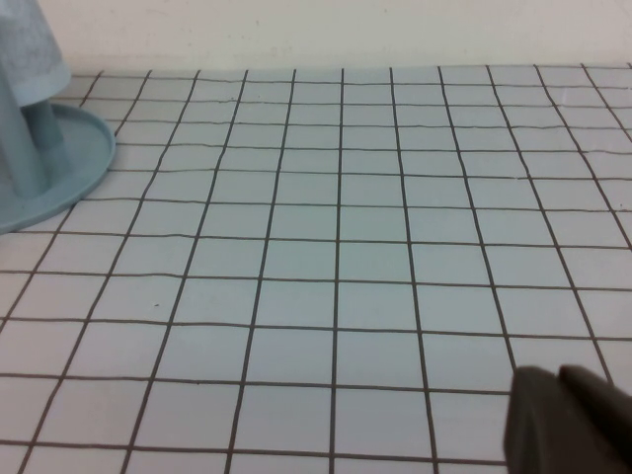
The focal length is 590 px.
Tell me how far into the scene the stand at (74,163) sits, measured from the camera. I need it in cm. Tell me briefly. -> The camera is separated from the stand at (74,163) by 42.3 cm.
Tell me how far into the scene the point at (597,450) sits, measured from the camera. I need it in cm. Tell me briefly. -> The camera is separated from the point at (597,450) by 8.3 cm.
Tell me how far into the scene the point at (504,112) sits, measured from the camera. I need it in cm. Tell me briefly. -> The camera is separated from the point at (504,112) by 48.7 cm.
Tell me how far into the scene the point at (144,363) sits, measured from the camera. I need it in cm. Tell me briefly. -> The camera is separated from the point at (144,363) by 30.1 cm.
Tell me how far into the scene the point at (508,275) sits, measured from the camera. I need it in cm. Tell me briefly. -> The camera is separated from the point at (508,275) by 35.0 cm.
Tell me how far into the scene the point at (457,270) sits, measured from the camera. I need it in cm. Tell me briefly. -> The camera is separated from the point at (457,270) by 35.3 cm.
